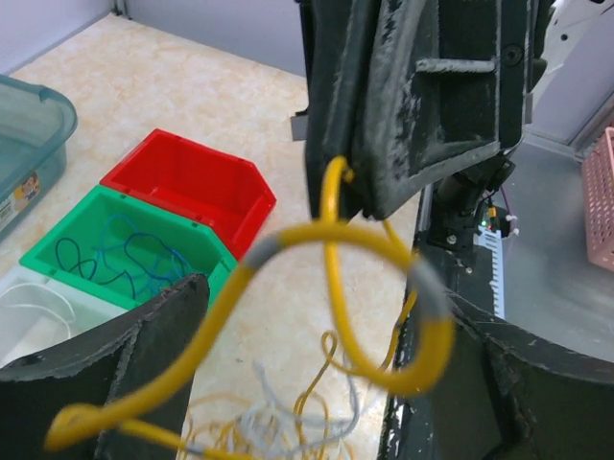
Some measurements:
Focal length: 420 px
After the wrist spins the camera 360 degrees about its viewing axis, where does the green plastic bin @ (122, 248) appear, left or right?
A. left
B. right
A. left
To fix the centring error on the red plastic bin @ (204, 184), should the camera be rotated right or left?
A. left
B. right
A. left
